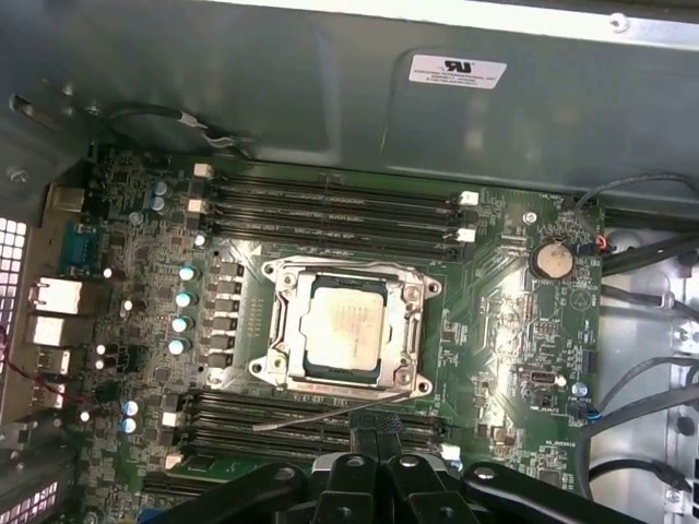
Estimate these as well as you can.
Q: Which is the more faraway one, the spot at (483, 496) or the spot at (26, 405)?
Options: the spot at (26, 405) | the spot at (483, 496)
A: the spot at (26, 405)
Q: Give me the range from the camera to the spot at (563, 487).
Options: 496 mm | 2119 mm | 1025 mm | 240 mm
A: 240 mm
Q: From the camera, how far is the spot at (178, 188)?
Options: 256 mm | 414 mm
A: 256 mm
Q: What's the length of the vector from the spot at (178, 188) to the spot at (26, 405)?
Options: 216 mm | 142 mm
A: 142 mm
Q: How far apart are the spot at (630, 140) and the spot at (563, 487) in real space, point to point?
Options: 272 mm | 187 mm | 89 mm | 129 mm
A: 187 mm
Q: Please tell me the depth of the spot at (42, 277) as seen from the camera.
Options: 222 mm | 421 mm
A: 222 mm
